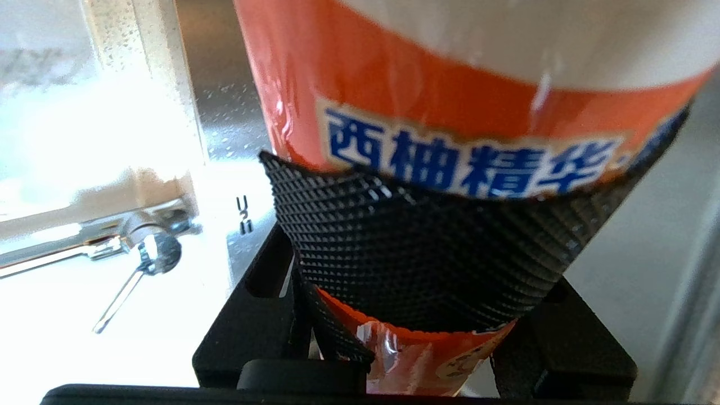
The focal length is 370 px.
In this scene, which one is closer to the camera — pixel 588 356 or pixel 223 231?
pixel 588 356

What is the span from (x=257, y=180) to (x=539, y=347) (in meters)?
0.39

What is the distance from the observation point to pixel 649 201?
270 mm

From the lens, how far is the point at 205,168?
0.40 m

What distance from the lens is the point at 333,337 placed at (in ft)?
0.29

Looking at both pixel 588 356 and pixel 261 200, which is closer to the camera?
pixel 588 356

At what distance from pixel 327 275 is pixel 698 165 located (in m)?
0.30

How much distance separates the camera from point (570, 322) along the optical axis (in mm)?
82

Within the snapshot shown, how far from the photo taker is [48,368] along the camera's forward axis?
44.5cm

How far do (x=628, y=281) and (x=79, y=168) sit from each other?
0.55m

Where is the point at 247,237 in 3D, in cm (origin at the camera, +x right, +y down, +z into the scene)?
(-13.7, 3.7, 44.6)

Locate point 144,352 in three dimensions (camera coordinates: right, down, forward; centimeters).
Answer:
(-30.5, 20.7, 51.4)

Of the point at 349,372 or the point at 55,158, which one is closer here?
the point at 349,372

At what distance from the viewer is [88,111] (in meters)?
0.40

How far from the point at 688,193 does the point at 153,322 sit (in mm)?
603

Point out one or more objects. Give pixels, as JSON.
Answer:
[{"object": "label", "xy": [450, 84]}]

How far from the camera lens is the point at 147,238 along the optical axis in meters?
0.36

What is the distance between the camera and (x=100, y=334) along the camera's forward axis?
47.1 centimetres
